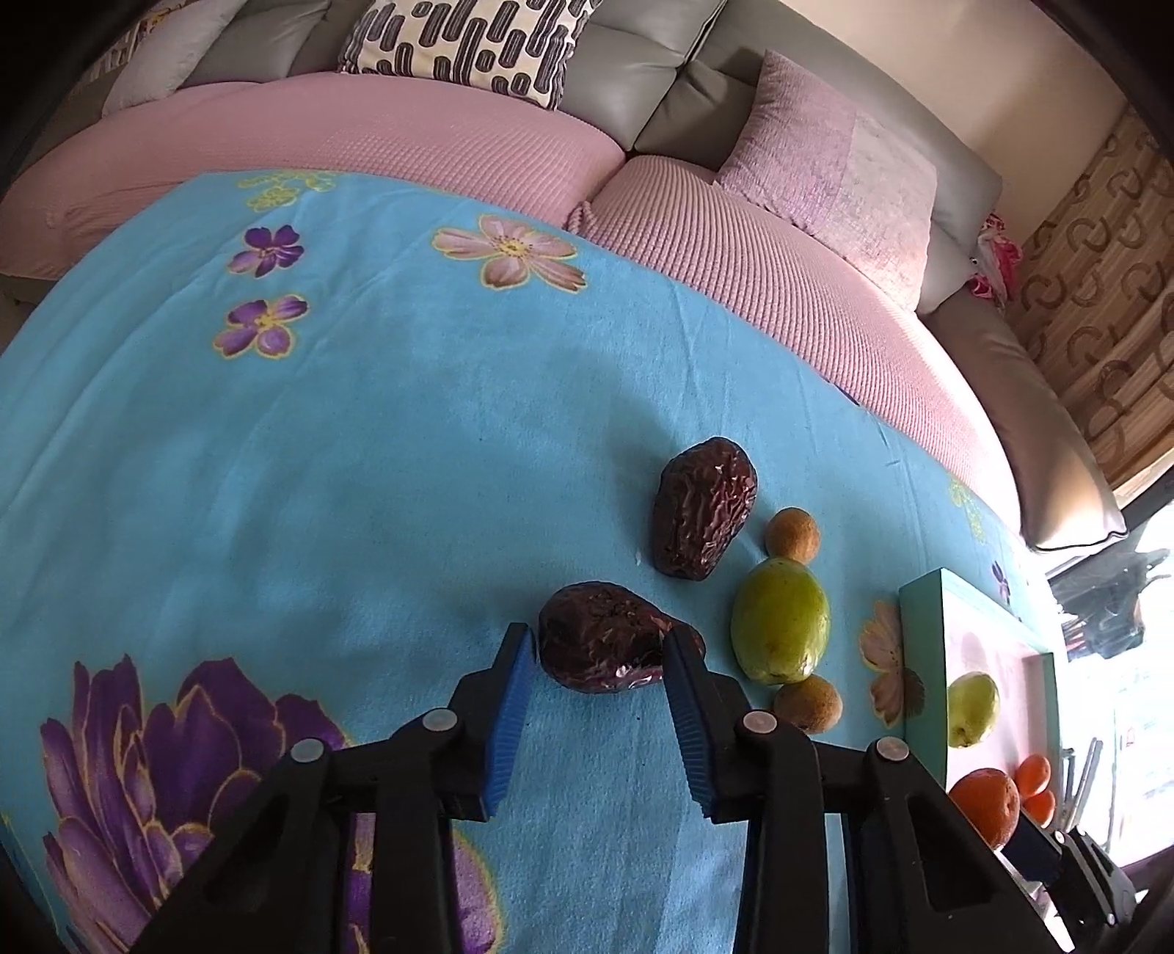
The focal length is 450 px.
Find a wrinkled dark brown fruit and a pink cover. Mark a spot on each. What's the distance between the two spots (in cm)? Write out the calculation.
Wrinkled dark brown fruit: pixel (706, 492), depth ≈ 15.9 cm
Pink cover: pixel (662, 213), depth ≈ 35.5 cm
Difference in the image plane ≈ 28.1 cm
Depth difference = 35.5 - 15.9 = 19.6 cm
Total distance = sqrt(difference in the image plane^2 + depth difference^2) = sqrt(28.1^2 + 19.6^2) = 34.3 cm
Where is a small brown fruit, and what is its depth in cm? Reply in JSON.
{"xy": [792, 531], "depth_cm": 18.0}
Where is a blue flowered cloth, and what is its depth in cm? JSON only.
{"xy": [315, 428], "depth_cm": 13.2}
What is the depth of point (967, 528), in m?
0.305
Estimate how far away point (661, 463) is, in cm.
18.7
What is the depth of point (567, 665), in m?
0.117
